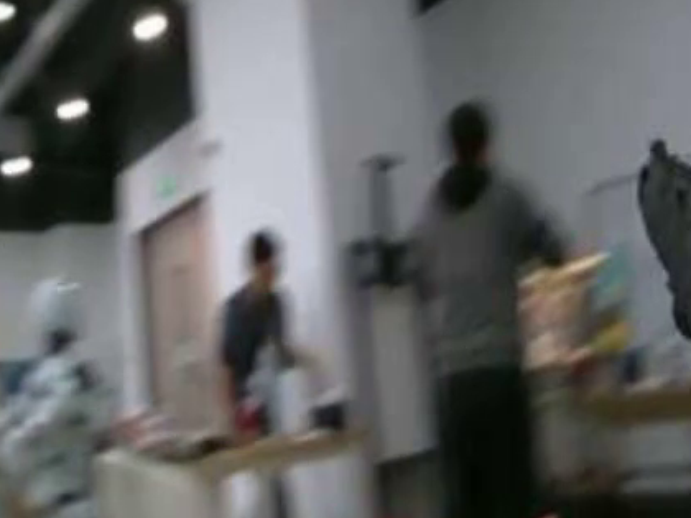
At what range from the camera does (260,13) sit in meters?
5.131

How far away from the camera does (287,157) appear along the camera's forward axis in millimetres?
4990

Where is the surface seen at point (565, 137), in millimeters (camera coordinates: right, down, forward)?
(1486, -645, 5685)

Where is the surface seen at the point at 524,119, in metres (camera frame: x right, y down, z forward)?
(1.257, -0.768, 5.886)

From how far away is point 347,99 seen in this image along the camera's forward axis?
5022 mm

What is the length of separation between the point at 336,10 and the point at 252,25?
1.866 ft

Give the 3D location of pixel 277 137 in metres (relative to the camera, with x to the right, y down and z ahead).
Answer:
(-0.434, -0.591, 5.064)

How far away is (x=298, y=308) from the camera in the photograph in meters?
4.942

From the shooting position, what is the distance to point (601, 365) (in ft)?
11.858

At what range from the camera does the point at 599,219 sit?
18.048 feet

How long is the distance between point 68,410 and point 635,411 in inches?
88.11

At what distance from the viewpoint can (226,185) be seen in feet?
17.910

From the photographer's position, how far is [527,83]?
5.852 metres

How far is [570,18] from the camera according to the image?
559.3 centimetres
